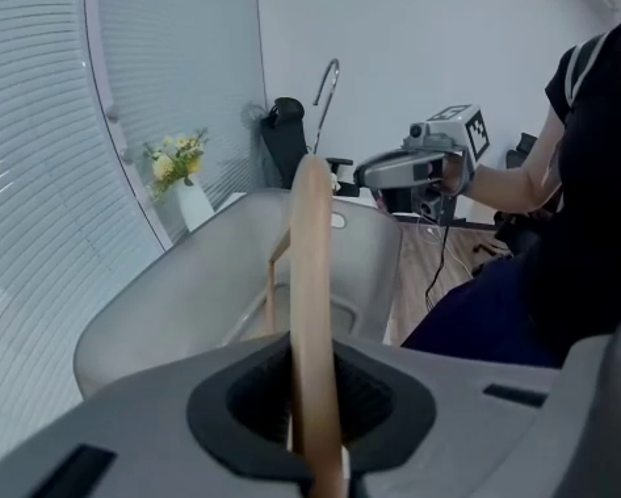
I'm wondering how far pixel (183,113) is from pixel (214,184). Measure in cm.
31.2
Taking depth into account, what's the distance between pixel (335,229) and pixel (322,362) (cm)?
26.9
Pixel (214,184) nearer to the lens than pixel (322,362)?
No.
How far is pixel (335,229) from where the picture was taken (cm)?
33.0
Judging by depth only, is pixel (155,294) nearer to the viewer than pixel (183,113)?
Yes.
What's the distance to pixel (351,109) from the camera position (cm)?
122.0
From the camera, how far is pixel (359,305) (cm)?
39.6
need distance pixel (351,109) to pixel (359,305)
Measure in cm.
139.6
